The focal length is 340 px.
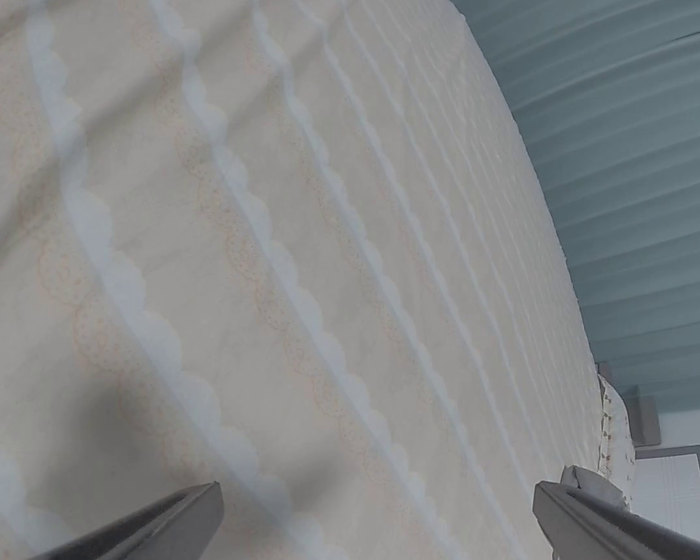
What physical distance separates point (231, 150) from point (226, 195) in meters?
0.028

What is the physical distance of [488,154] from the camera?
22.89 inches

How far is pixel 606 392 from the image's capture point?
3.647 feet

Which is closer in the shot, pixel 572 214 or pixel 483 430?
pixel 483 430

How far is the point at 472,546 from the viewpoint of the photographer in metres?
0.235

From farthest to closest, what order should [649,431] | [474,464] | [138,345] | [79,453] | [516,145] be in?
[649,431], [516,145], [474,464], [138,345], [79,453]

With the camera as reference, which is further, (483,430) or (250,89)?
(483,430)

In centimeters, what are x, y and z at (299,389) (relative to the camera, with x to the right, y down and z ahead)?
(-2.6, 5.5, 16.6)

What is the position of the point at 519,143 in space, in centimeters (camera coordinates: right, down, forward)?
(51.9, -44.0, 96.7)

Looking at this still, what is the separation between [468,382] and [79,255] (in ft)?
0.985

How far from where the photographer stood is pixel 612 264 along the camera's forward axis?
126.6 cm

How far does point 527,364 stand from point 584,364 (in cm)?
68.7

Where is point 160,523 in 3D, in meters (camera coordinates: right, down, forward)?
(-0.045, 0.054, 0.060)

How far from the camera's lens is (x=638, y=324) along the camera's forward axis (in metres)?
1.257

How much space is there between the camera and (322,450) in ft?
0.537

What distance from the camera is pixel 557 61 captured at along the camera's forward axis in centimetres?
113.1

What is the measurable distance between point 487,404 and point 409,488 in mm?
151

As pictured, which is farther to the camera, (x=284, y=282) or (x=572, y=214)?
(x=572, y=214)

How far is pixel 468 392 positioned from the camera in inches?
11.42

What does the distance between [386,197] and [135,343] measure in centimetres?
21.1

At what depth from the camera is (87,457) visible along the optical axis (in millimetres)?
92

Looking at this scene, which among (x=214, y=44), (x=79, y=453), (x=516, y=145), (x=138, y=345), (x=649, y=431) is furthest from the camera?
(x=649, y=431)

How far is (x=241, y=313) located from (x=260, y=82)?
149 millimetres
